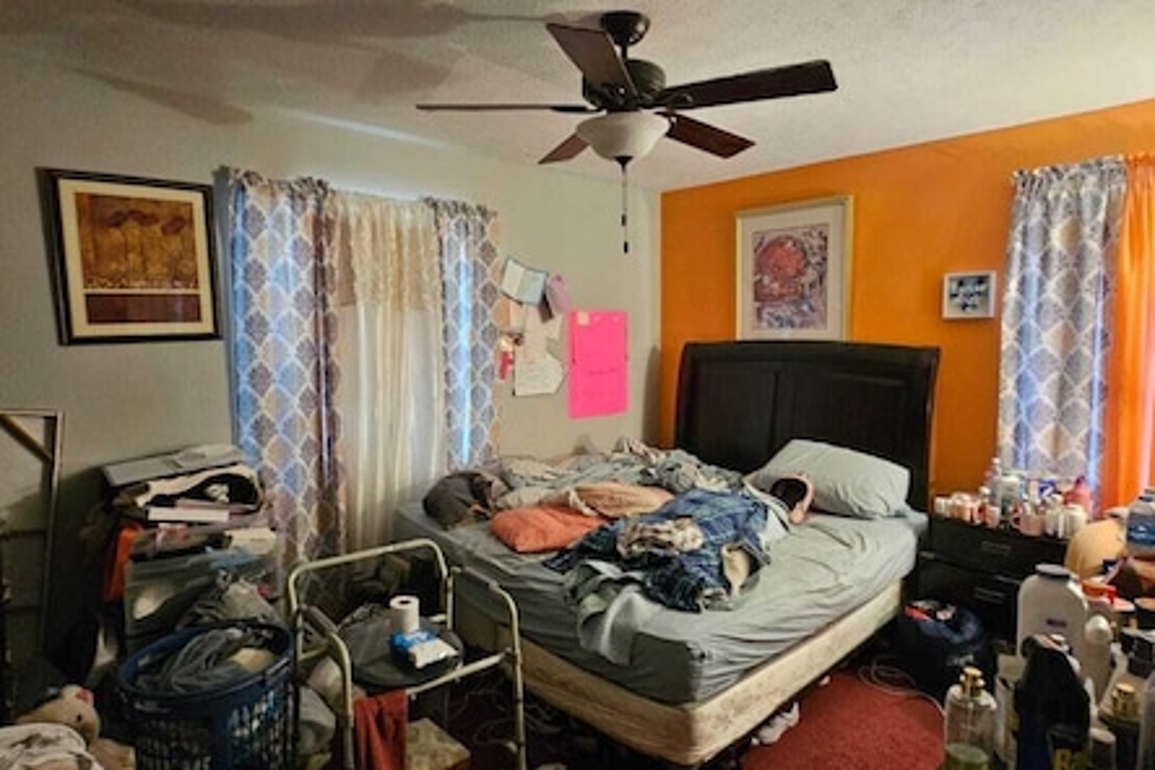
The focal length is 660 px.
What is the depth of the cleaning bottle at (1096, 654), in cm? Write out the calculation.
Endpoints: (1097, 614), (1099, 704)
Real span ≈ 15.8 cm
Apparent span = sqrt((1099 - 1097)^2 + (704 - 614)^2) = 90 px
Distance from the camera = focal length * real span / apparent span = 660 * 15.8 / 90 = 115.9 cm
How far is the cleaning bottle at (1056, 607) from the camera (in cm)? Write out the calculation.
Endpoints: (1065, 568), (1021, 650)
Real span ≈ 19.1 cm
Apparent span = sqrt((1065 - 1021)^2 + (650 - 568)^2) = 93 px
Distance from the camera = focal length * real span / apparent span = 660 * 19.1 / 93 = 135.5 cm
